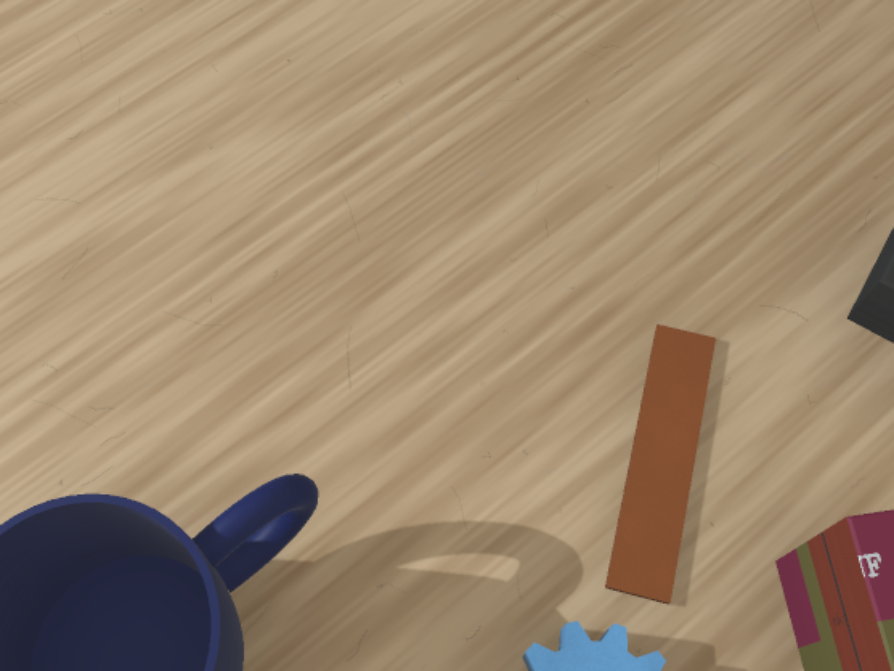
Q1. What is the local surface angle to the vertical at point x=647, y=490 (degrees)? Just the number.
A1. 90

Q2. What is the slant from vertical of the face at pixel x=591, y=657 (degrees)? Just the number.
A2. 90

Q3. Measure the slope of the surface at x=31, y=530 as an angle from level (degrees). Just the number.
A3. 89

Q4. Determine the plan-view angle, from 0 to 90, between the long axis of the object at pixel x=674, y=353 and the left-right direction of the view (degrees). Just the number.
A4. 75

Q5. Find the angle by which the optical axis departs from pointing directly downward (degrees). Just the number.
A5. 21

